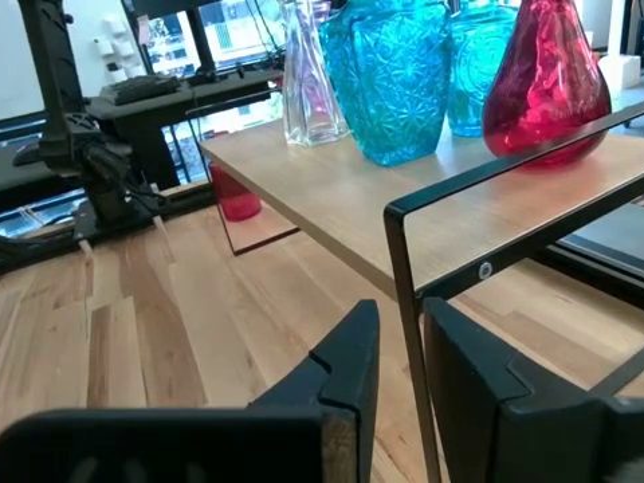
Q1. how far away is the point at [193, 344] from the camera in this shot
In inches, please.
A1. approx. 16.3 inches

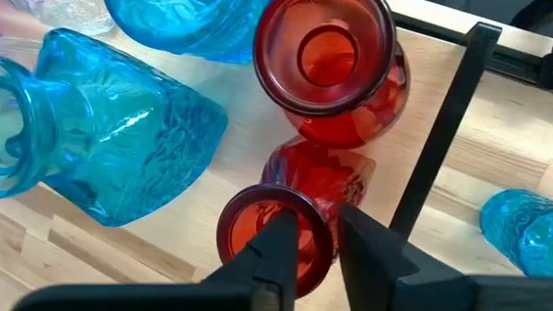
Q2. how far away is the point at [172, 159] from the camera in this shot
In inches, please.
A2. approx. 5.9 inches

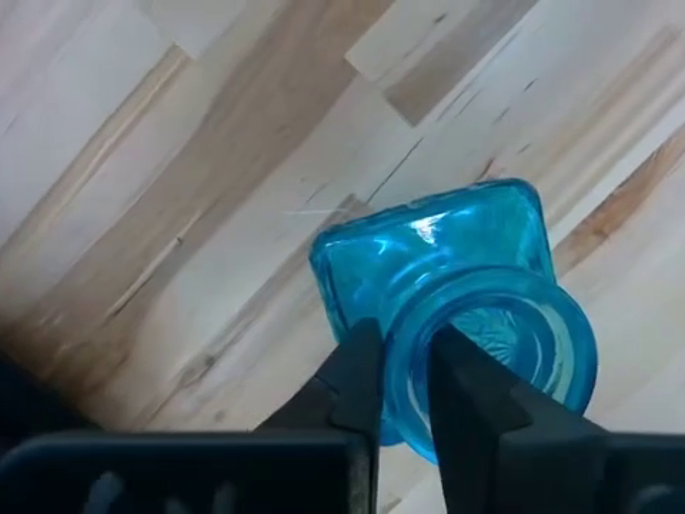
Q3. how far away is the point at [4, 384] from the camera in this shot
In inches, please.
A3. approx. 8.3 inches

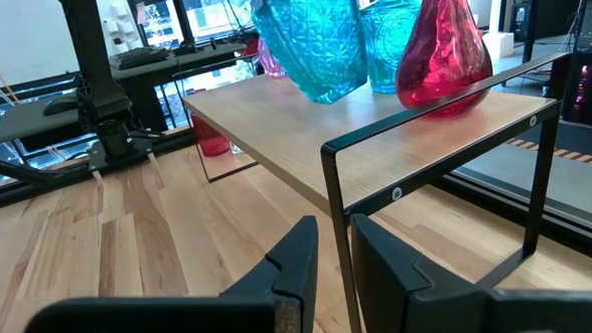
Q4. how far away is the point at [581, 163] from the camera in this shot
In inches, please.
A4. approx. 70.5 inches

